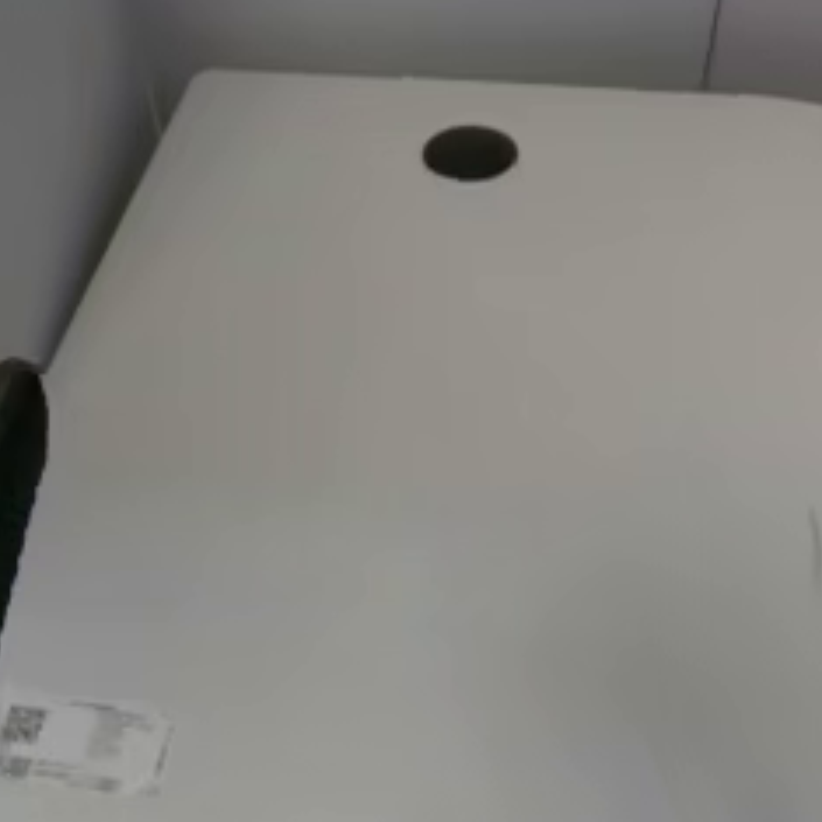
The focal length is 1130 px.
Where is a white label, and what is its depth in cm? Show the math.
Pixel: (82, 743)
Endpoints: (67, 785), (82, 702)
Size in the image = sqrt((82 - 67)^2 + (785 - 702)^2) = 84 px
True size ≈ 3.3 cm
Distance = focal length * true size / size in the image = 1130 * 3.3 / 84 = 44.4 cm
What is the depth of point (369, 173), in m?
0.702
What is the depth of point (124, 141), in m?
0.759
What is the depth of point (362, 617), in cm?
48.8
